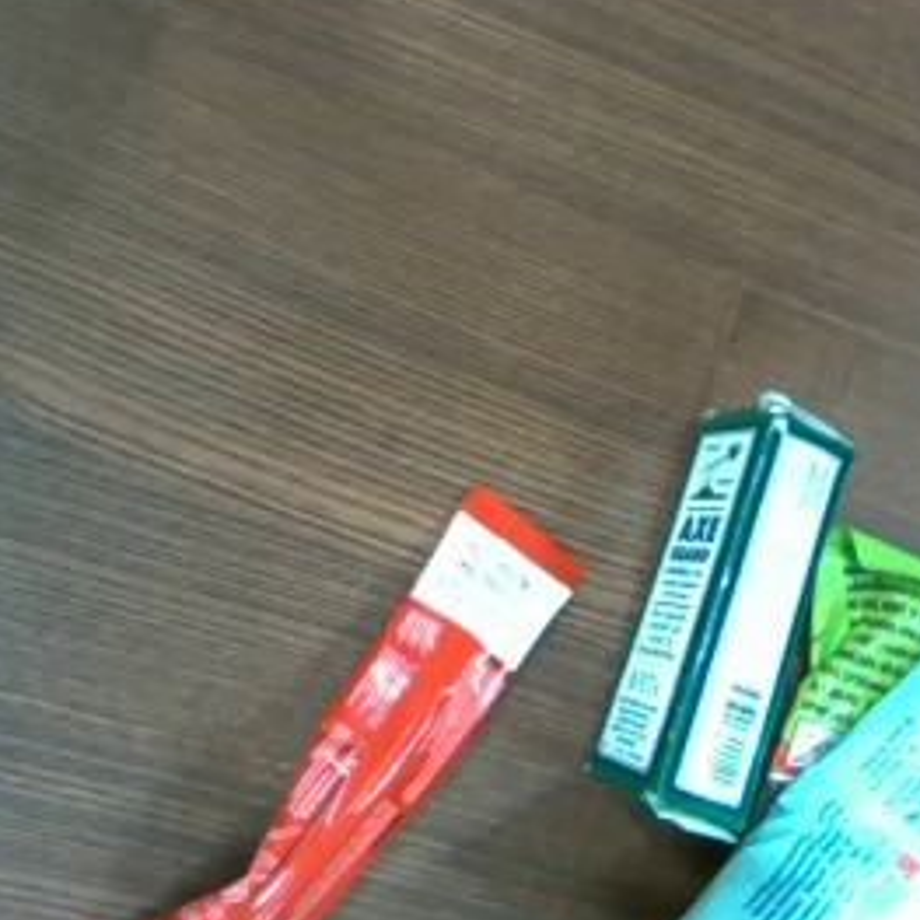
Which way sideways should the green box @ (722, 641) move so that it sits halfway across the photo horizontally?

left

Is the green box @ (722, 641) more than 0.02 metres in width? Reply YES or NO.

YES.

